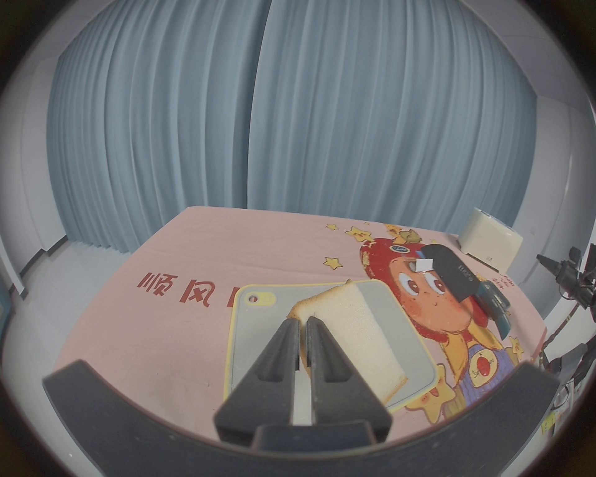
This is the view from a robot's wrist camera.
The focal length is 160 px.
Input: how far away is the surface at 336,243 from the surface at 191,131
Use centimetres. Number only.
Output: 103
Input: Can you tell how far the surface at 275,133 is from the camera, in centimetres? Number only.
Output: 79
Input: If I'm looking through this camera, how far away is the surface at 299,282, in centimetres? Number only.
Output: 27
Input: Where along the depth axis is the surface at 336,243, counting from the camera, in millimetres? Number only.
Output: 384
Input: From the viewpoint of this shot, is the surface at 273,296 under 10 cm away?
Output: No.
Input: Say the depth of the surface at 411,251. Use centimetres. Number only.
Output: 40
